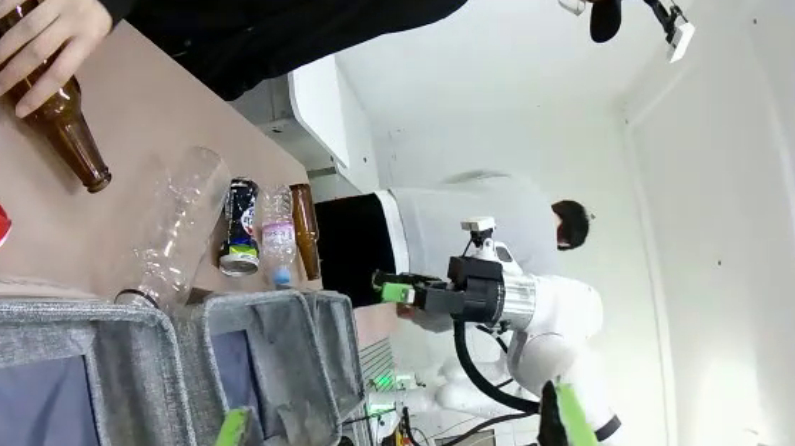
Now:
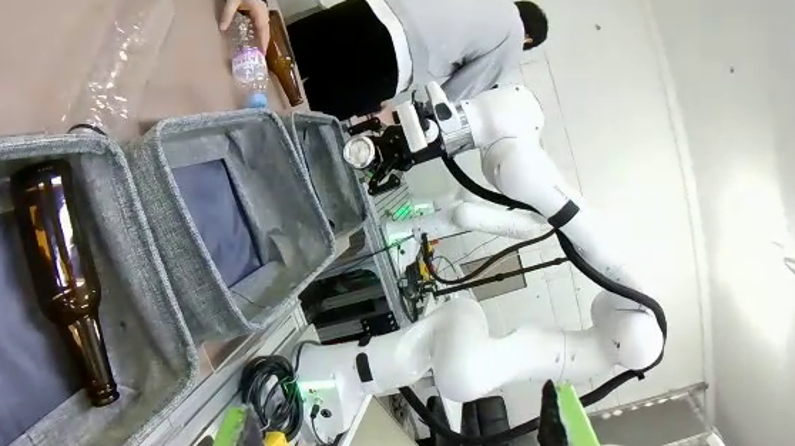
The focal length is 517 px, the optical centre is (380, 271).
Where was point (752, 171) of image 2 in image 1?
[732, 362]
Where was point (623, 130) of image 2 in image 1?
[607, 318]
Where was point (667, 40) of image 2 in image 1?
[658, 231]
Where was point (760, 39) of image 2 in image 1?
[750, 233]
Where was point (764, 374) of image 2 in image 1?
out of view
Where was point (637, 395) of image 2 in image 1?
out of view
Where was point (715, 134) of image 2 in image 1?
[698, 325]
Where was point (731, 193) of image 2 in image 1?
[708, 382]
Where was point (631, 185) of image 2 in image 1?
[610, 373]
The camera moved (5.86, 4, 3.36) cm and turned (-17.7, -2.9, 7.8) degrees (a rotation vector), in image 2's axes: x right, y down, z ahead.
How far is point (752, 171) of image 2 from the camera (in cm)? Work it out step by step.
In image 1: (732, 362)
Lens distortion: too large to triangulate
Estimated depth: about 214.0 cm
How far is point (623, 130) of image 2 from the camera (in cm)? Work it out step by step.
In image 1: (607, 318)
Lens distortion: too large to triangulate
Estimated depth: about 307.0 cm
